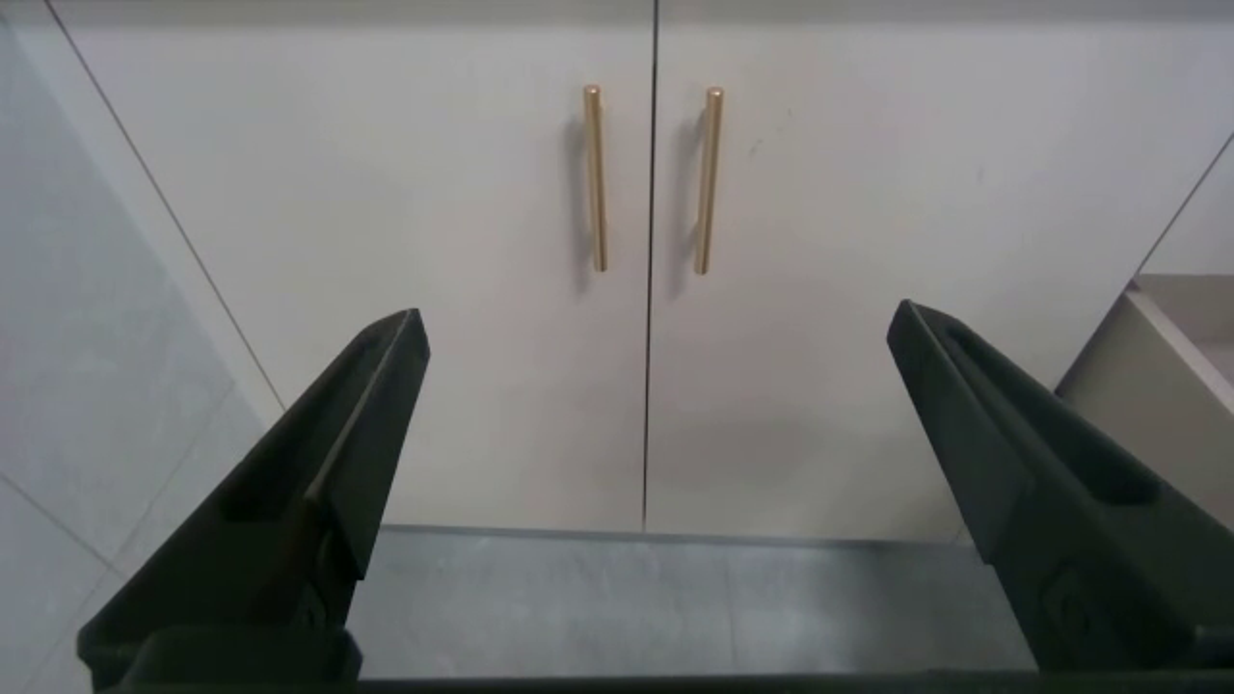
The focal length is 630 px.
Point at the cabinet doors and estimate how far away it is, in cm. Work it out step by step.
Location: (870, 230)
Opposite edges: (656, 270), (1134, 270)
Size in the image = 1134 - 656 = 478 px
Actual size ≈ 37.4 cm
Distance = focal length · actual size / size in the image = 630 · 37.4 / 478 = 49.3 cm
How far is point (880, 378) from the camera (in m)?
0.579
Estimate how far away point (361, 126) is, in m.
0.430
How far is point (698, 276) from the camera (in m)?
0.505
